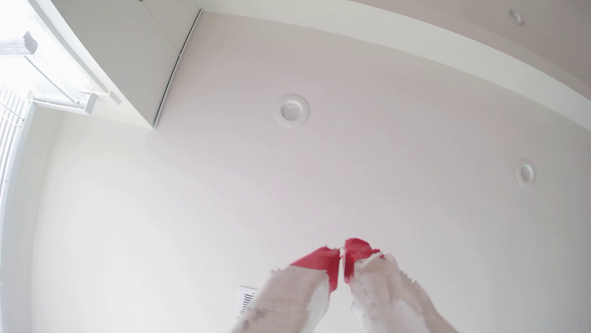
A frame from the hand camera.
How far into the scene is the spot at pixel x=164, y=285, counting from the camera? A rough figure will do.
=> around 97 centimeters
Depth of the plain white ceiling at pixel x=352, y=175 from the viewer? A rough figure will do.
=> around 105 centimeters
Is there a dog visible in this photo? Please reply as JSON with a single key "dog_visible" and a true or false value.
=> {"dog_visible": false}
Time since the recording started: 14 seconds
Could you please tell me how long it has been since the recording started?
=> 14 seconds
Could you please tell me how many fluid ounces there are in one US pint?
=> 16 US fluid ounces
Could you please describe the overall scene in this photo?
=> The camera is pointing upwards at a pale ceiling with round recessed fittings, and there is a white cabinet-like panel at the upper left beside a bright window area. Two gripper fingers with red parts near their tips reach in from the bottom edge, with a small slatted vent partly visible beside them.
What's the z-distance of the spot at pixel x=54, y=161 from the camera? A rough figure will do.
=> around 103 centimeters
